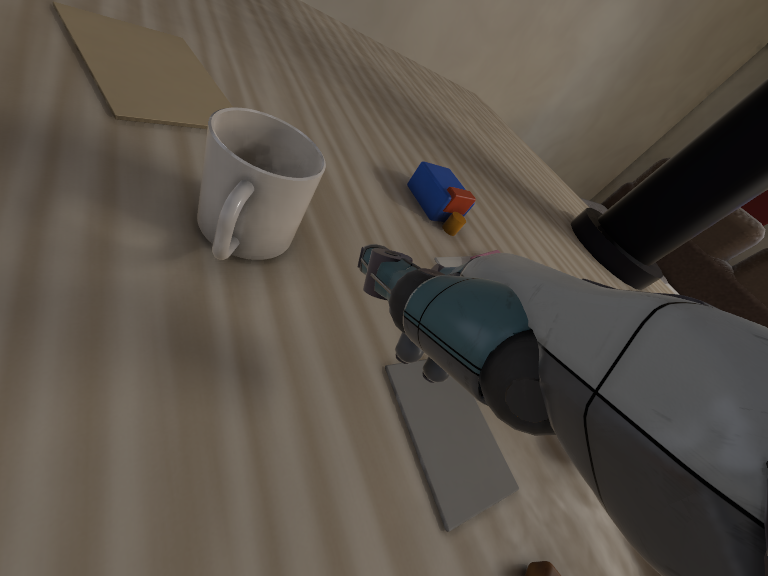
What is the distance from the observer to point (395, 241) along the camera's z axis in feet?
1.434

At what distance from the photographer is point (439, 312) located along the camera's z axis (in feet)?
0.373

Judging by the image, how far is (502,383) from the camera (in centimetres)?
8.9

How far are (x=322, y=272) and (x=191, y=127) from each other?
0.233 m

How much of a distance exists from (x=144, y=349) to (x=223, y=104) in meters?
0.357

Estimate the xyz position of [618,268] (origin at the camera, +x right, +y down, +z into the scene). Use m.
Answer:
(0.578, -0.048, 0.813)

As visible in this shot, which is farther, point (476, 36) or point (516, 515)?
point (476, 36)

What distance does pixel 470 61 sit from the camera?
6.937ft

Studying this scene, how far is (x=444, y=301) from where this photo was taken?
115mm

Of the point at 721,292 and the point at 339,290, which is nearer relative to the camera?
the point at 339,290

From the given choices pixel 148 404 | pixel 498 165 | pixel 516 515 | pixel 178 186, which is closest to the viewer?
pixel 148 404

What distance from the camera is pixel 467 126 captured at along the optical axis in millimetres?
1049

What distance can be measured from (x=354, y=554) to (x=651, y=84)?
14.065 ft

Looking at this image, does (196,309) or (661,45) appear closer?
(196,309)

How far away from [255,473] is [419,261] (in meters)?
0.304

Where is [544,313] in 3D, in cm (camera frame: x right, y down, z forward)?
(4.4, 0.7, 9.1)

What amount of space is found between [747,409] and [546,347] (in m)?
0.036

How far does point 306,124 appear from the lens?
0.520 m

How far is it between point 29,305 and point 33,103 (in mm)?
219

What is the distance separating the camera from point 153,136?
1.110 feet

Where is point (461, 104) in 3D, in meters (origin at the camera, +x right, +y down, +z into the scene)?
(0.287, -0.679, 1.220)

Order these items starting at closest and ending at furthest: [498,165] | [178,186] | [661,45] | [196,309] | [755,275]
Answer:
1. [196,309]
2. [178,186]
3. [498,165]
4. [755,275]
5. [661,45]

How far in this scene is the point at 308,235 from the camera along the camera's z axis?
360 mm
